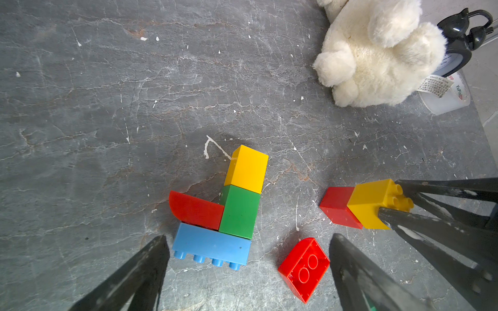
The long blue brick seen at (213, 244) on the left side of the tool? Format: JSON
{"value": true}
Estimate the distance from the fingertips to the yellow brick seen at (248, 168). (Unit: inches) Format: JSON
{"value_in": 3.3}
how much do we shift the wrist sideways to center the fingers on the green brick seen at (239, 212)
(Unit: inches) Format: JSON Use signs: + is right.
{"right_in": -0.3}
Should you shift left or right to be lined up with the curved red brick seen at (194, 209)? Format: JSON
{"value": "left"}
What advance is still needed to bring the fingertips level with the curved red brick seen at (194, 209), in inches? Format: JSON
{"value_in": 1.8}
